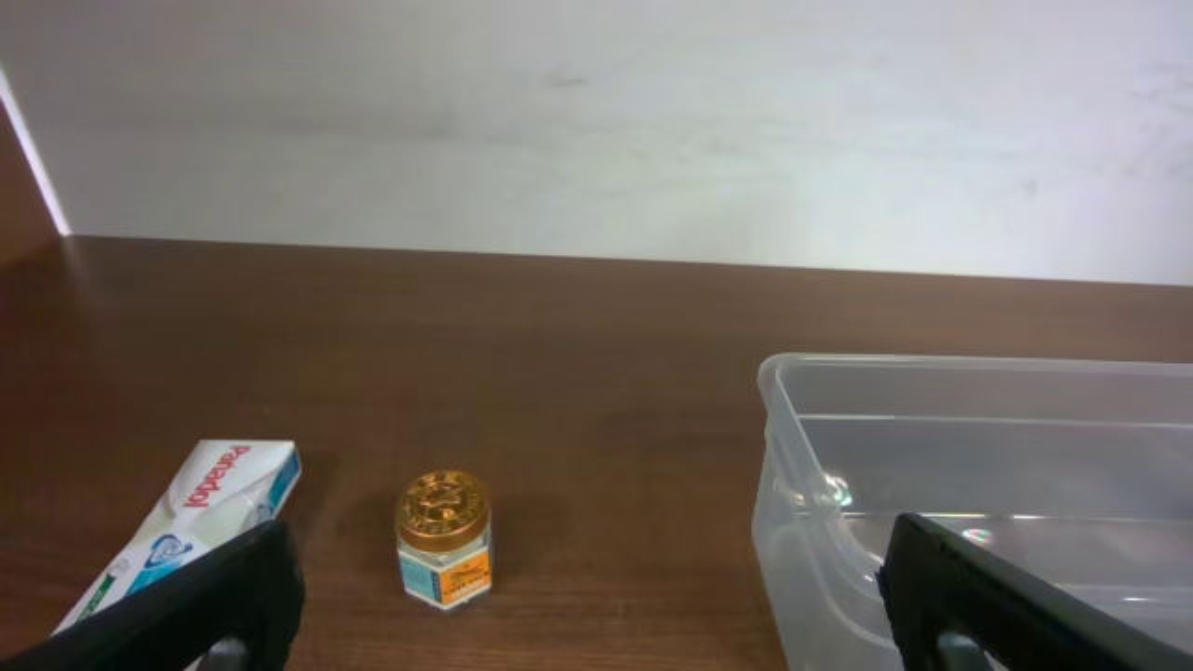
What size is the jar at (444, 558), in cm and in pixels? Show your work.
Real size ~ 6.1 cm
Edges: (444, 470), (444, 610)
Size in pixels = 610 - 470 = 140 px
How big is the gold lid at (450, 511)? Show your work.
Real size ~ 3.9 cm
Edges: (397, 511), (489, 511)
Size in pixels = 489 - 397 = 92 px
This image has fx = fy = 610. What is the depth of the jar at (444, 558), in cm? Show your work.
Distance = focal length * real size / size in pixels = 610 * 6.1 / 140 = 26.6 cm
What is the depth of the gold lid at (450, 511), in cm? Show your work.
Distance = focal length * real size / size in pixels = 610 * 3.9 / 92 = 25.9 cm
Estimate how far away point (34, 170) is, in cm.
59.9
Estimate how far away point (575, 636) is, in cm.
26.5
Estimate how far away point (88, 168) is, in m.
0.599
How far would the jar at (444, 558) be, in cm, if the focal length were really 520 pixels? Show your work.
Distance = focal length * real size / size in pixels = 520 * 6.1 / 140 = 22.7 cm
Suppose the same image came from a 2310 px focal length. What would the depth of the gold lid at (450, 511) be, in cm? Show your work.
Distance = focal length * real size / size in pixels = 2310 * 3.9 / 92 = 97.9 cm
